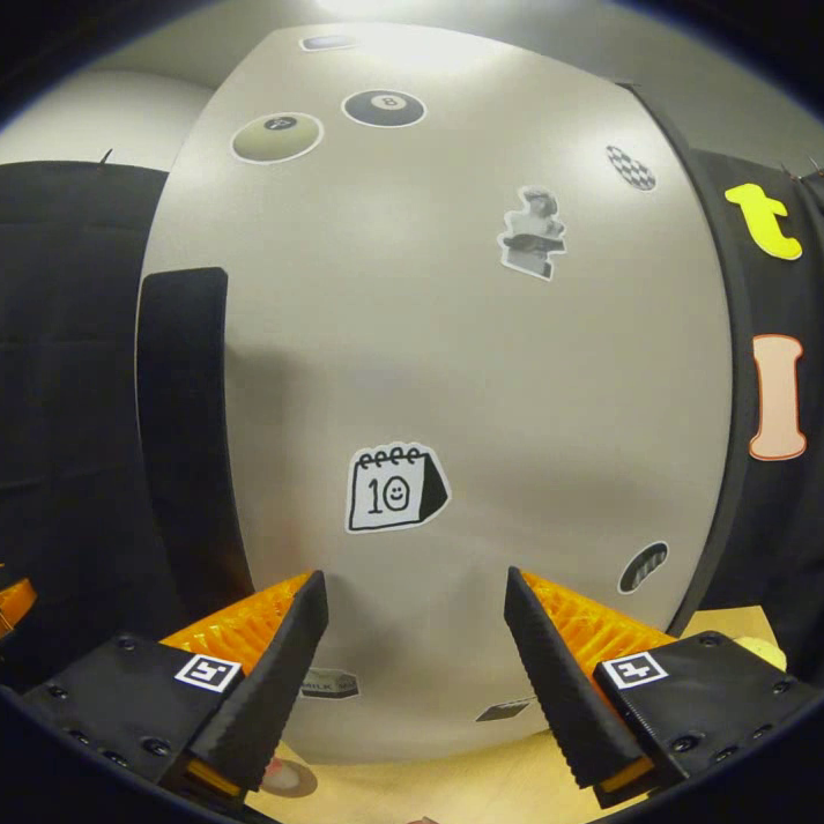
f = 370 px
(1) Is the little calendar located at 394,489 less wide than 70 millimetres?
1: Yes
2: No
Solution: 1: Yes
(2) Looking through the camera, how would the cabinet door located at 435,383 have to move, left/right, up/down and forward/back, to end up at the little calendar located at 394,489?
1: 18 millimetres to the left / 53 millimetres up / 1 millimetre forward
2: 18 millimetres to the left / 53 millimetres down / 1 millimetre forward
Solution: 2: 18 millimetres to the left / 53 millimetres down / 1 millimetre forward
